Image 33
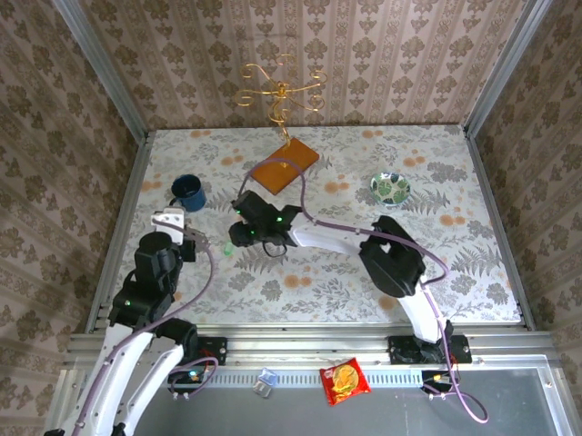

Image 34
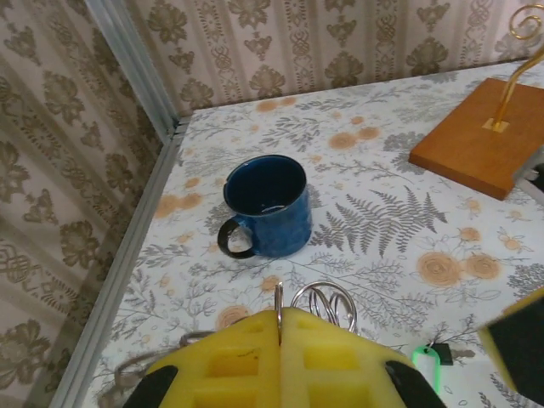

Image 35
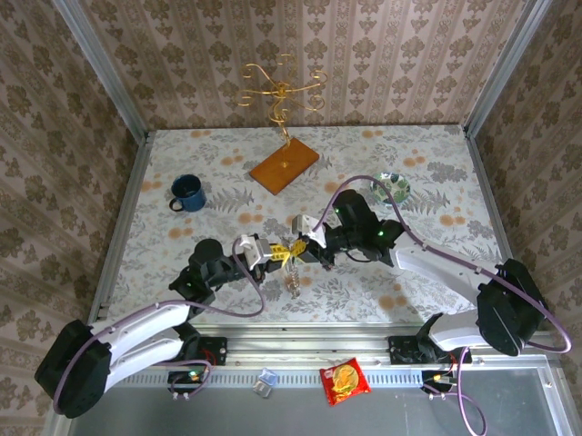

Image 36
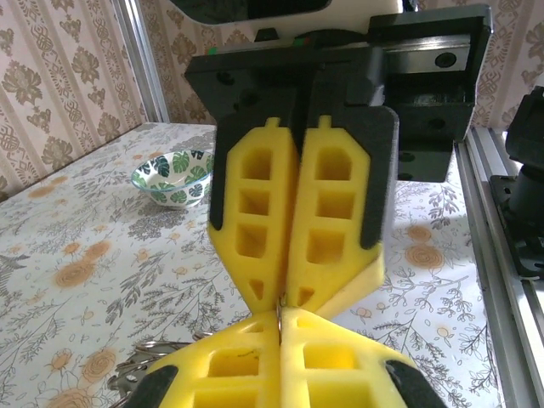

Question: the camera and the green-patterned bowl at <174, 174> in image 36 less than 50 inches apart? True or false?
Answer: True

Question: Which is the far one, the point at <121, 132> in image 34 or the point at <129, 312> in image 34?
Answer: The point at <121, 132> in image 34

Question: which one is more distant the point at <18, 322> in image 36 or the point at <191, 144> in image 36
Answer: The point at <191, 144> in image 36

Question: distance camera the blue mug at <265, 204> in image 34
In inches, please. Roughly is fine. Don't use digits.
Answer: Sixteen inches

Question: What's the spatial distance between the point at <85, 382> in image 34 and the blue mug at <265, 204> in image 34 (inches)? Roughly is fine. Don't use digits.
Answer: Eleven inches

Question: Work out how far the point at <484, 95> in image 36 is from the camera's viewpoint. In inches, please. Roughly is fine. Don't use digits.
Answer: Twenty-four inches

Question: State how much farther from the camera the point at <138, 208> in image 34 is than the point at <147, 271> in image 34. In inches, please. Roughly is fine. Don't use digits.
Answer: Five inches

